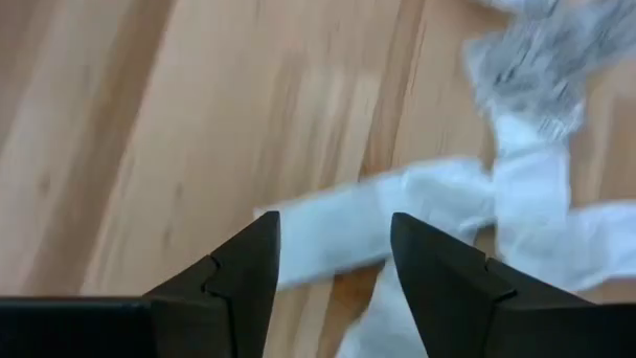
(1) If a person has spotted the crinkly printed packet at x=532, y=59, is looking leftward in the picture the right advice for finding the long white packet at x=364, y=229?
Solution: Yes.
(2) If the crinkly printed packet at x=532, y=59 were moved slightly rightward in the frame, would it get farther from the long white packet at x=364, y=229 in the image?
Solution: Yes.
